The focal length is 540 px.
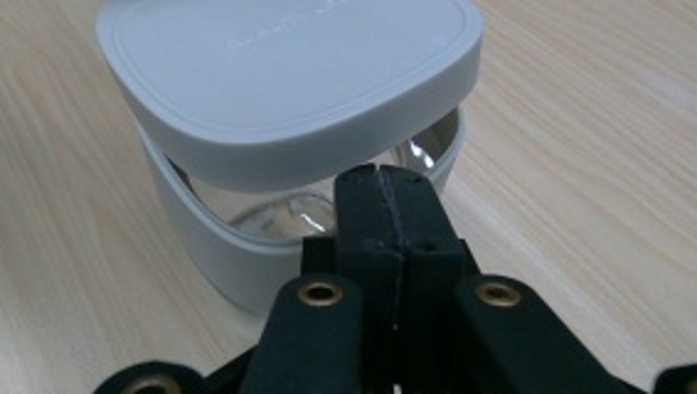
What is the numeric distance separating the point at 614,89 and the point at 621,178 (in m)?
0.061

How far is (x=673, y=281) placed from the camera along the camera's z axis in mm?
232

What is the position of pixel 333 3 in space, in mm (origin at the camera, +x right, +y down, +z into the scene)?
(-3, -40, 108)

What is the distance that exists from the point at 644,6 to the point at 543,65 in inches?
3.88

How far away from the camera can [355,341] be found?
6.3 cm

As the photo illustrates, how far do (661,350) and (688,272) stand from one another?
0.042 metres

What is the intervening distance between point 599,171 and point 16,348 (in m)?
0.260

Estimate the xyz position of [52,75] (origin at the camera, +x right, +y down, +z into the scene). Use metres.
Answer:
(-0.151, -0.062, 0.264)

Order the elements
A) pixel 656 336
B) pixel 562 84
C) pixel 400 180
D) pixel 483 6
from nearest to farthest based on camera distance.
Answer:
pixel 400 180 → pixel 656 336 → pixel 562 84 → pixel 483 6

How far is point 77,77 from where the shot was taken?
26.4 centimetres

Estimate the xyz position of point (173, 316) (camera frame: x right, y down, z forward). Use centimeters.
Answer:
(-6.7, 4.6, 20.4)

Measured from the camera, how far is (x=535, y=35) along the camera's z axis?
0.312 m

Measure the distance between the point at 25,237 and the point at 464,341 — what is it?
20.8cm

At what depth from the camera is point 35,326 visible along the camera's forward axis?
0.648 feet

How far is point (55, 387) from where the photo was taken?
18.7 cm

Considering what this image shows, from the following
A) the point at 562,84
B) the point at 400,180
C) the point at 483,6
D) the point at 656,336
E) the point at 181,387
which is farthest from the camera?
the point at 483,6

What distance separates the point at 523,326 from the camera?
0.065 m

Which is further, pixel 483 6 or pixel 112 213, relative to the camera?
pixel 483 6

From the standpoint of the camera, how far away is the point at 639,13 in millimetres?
332

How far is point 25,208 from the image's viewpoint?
0.731ft

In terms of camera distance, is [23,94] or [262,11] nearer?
[262,11]

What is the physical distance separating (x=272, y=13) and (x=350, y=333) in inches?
2.75

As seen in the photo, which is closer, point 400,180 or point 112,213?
point 400,180
